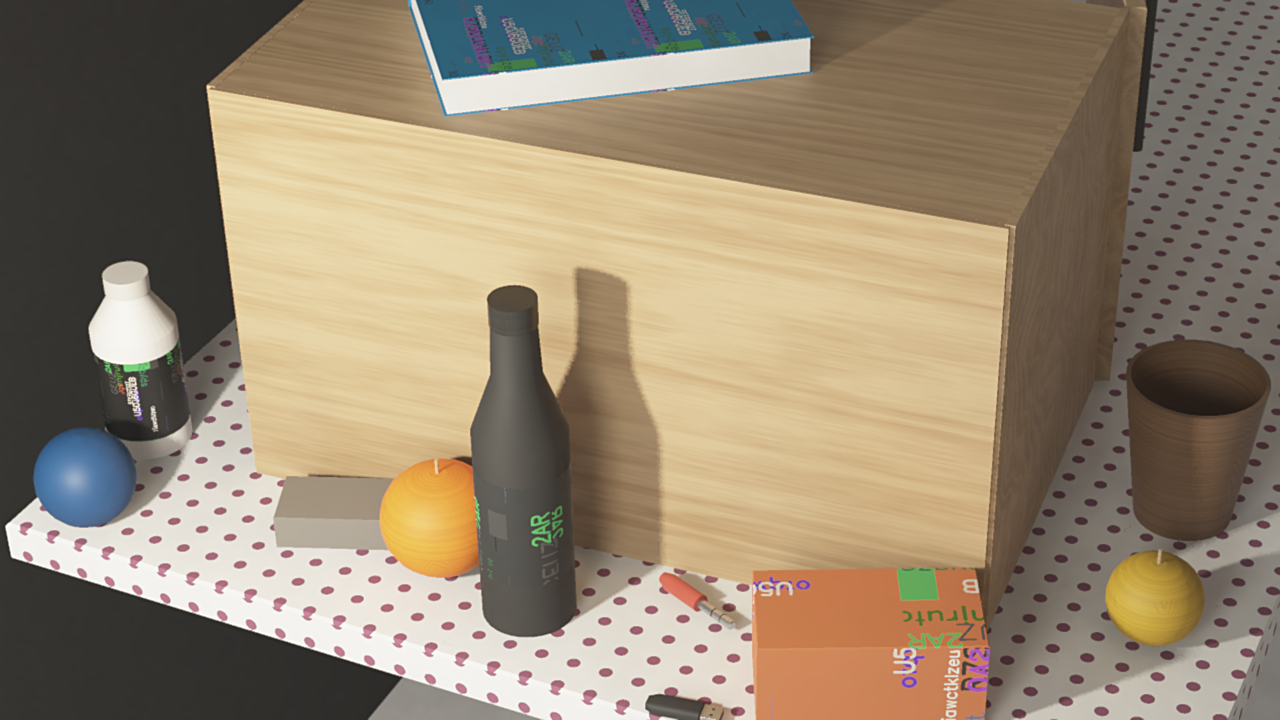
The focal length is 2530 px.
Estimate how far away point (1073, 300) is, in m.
1.644
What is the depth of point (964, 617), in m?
1.485
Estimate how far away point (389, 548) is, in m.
1.611
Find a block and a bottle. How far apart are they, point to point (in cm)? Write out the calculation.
Block: pixel (330, 513), depth ≈ 164.7 cm
Bottle: pixel (139, 365), depth ≈ 170.2 cm
Difference across the image ≈ 16.6 cm
Depth difference = 170.2 - 164.7 = 5.5 cm
Total distance = √(difference across the image² + depth difference²) = √(16.6² + 5.5²) = 17.5 cm
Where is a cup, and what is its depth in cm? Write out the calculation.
Location: (1186, 449)
Edges: (1198, 340), (1198, 540)
Size in pixels = 540 - 340 = 200 px
Physical size ≈ 13.0 cm
Depth = focal length · physical size / size in pixels = 2530 · 13.0 / 200 = 164.4 cm
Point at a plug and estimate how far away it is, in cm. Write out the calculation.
Location: (682, 708)
Edges: (646, 702), (721, 717)
Size in pixels = √((721 - 646)² + (717 - 702)²) = 76 px
Physical size ≈ 4.6 cm
Depth = focal length · physical size / size in pixels = 2530 · 4.6 / 76 = 153.1 cm
